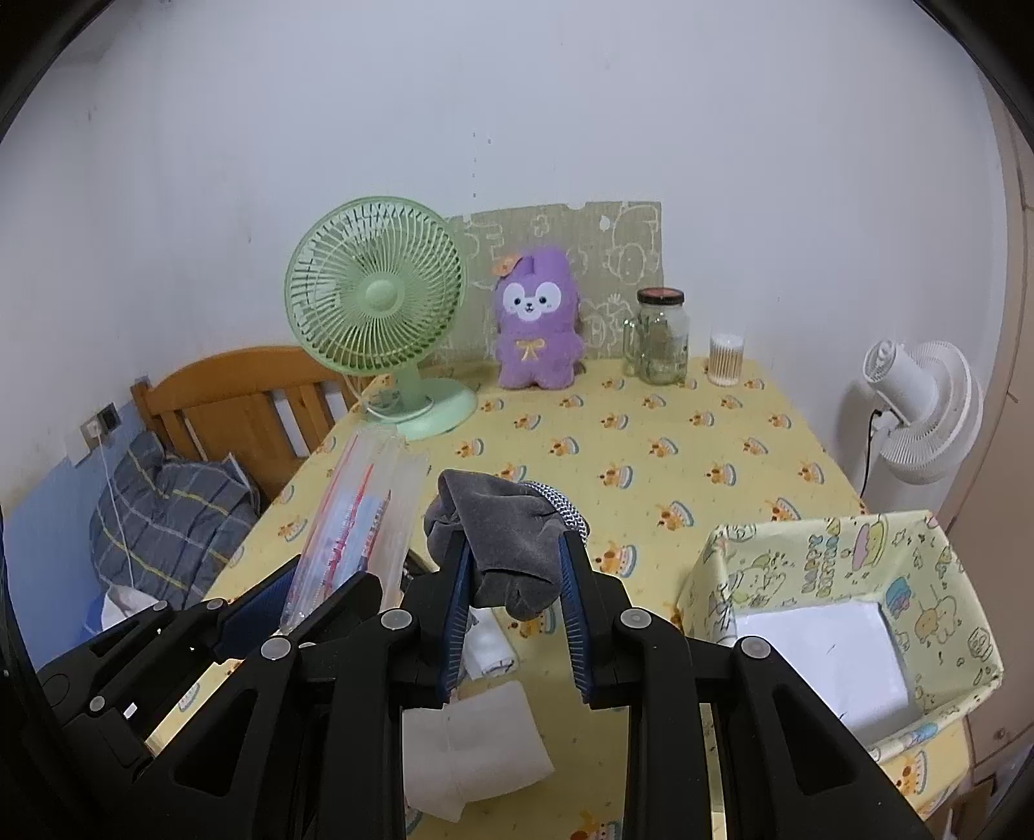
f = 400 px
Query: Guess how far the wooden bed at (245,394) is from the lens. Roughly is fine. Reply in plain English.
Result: The depth of the wooden bed at (245,394) is 0.80 metres.
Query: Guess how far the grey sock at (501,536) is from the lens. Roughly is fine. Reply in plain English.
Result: The depth of the grey sock at (501,536) is 0.11 metres.
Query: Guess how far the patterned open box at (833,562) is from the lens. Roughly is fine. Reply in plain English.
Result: The depth of the patterned open box at (833,562) is 0.19 metres.
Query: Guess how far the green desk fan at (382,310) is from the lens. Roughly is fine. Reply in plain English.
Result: The depth of the green desk fan at (382,310) is 0.40 metres.
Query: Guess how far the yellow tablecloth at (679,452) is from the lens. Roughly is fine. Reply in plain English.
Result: The depth of the yellow tablecloth at (679,452) is 0.43 metres.
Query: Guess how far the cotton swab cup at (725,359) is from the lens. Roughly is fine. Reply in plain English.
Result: The depth of the cotton swab cup at (725,359) is 0.54 metres.
